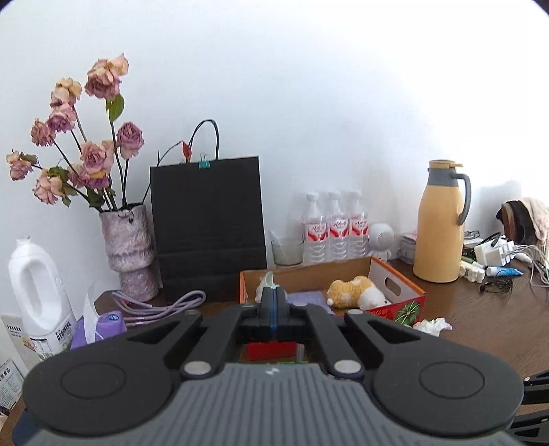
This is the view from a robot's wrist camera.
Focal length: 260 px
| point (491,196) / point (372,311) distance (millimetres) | 918 |
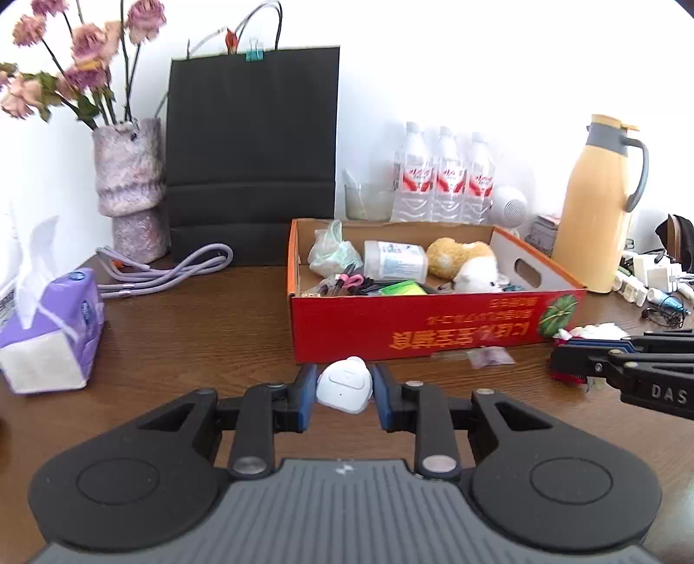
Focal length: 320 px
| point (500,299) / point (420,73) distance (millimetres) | 434 |
